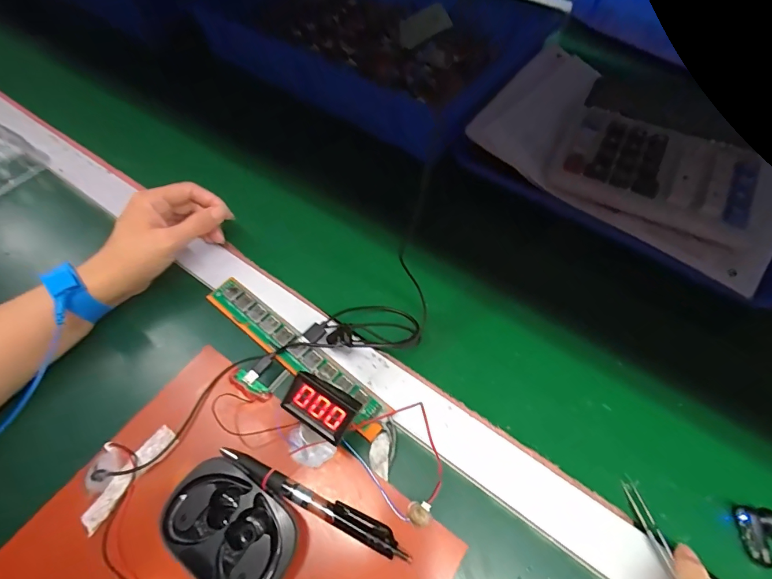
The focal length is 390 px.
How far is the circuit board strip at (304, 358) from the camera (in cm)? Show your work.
Edge pixels: (219, 287), (383, 429)
Physical size parallel to the image plane ≈ 18.2 cm
Size in pixels = √((383 − 219)² + (429 − 287)²) = 217 px
Depth = focal length × physical size / size in pixels = 390 × 18.2 / 217 = 32.7 cm
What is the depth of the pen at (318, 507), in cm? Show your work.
Edge pixels: (220, 451), (411, 557)
Physical size parallel to the image plane ≈ 14.7 cm
Size in pixels = √((411 − 220)² + (557 − 451)²) = 218 px
Depth = focal length × physical size / size in pixels = 390 × 14.7 / 218 = 26.3 cm
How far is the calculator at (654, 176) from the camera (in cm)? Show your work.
Edge pixels: (556, 153), (751, 208)
Physical size parallel to the image plane ≈ 20.7 cm
Size in pixels = √((751 − 556)² + (208 − 153)²) = 203 px
Depth = focal length × physical size / size in pixels = 390 × 20.7 / 203 = 39.8 cm
